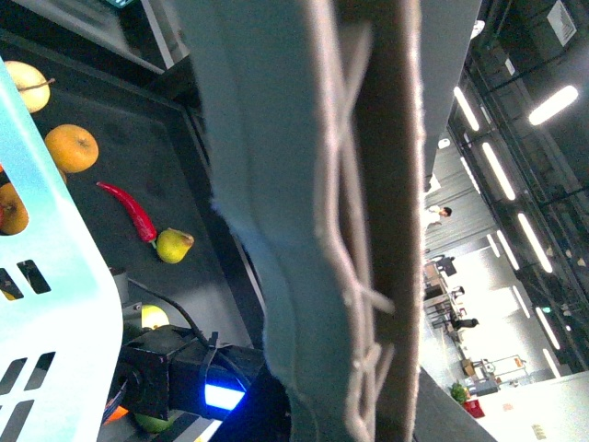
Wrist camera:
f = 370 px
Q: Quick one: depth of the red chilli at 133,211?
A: ~694 mm.
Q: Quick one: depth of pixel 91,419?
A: ~174 mm.
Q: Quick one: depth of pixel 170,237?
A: ~721 mm.
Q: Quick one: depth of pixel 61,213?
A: ~192 mm.
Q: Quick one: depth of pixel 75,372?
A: ~187 mm.
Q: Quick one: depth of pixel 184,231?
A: ~834 mm.
